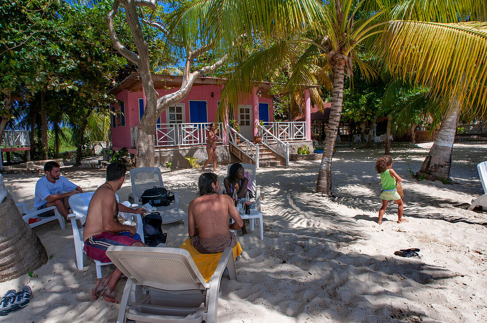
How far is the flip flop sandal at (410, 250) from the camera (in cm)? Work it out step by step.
Edges: (399, 250), (419, 249)
Real size ≈ 25.7 cm
Size in the image = √((419 − 399)² + (250 − 249)²) = 20 px
Focal length ≈ 270 px
Depth = focal length × real size ÷ size in the image = 270 × 25.7 ÷ 20 = 346.9 cm
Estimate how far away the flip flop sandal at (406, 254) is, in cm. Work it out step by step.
Edges: (394, 253), (418, 254)
Real size ≈ 30.7 cm
Size in the image = √((418 − 394)² + (254 − 253)²) = 24 px
Depth = focal length × real size ÷ size in the image = 270 × 30.7 ÷ 24 = 345.4 cm
